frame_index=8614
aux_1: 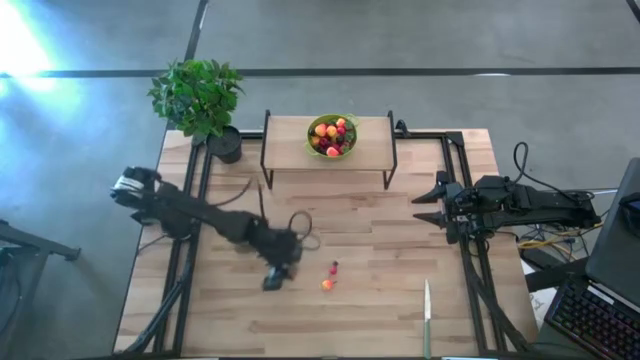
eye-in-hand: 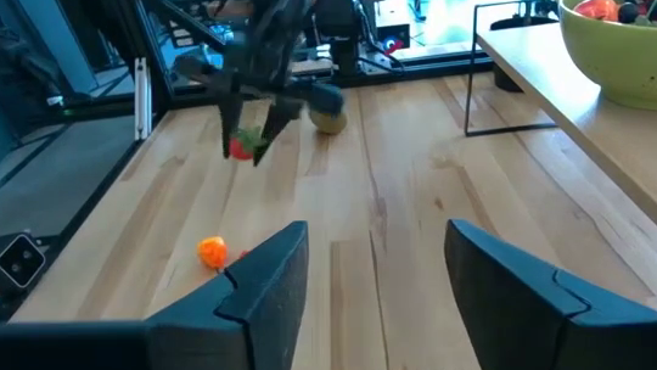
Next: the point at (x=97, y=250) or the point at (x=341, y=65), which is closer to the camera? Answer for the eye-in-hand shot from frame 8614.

Of the point at (x=97, y=250) and the point at (x=341, y=65), the shallower in depth is the point at (x=97, y=250).

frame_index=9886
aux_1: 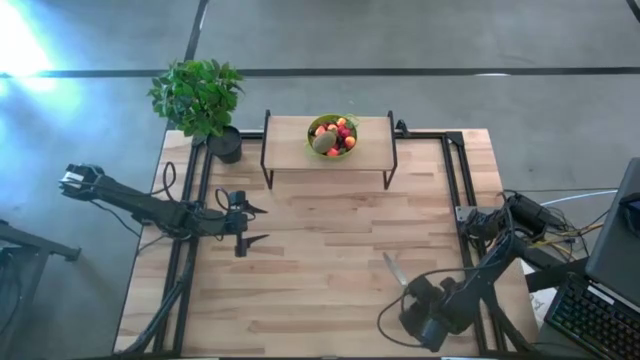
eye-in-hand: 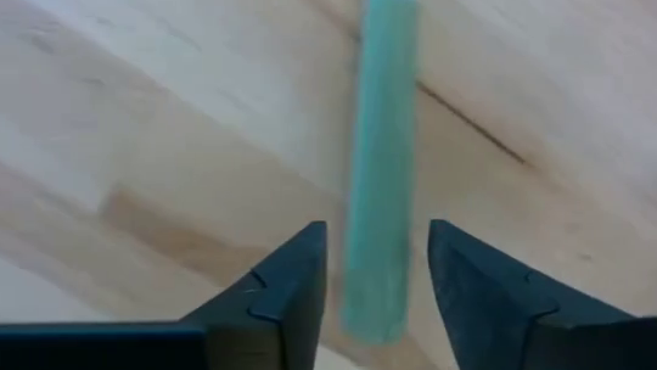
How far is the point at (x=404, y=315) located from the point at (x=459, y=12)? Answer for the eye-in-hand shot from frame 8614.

The real-world distance between the point at (x=404, y=315) and the point at (x=459, y=12) is approximately 3.679 metres.

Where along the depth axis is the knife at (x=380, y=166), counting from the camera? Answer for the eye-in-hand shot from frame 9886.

The distance between the lens and the knife at (x=380, y=166) is 0.112 metres.

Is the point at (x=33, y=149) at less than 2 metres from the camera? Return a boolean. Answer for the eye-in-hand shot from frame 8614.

False

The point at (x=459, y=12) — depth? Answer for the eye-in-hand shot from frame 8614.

The z-distance from the camera to the point at (x=459, y=12) is 3.442 metres.

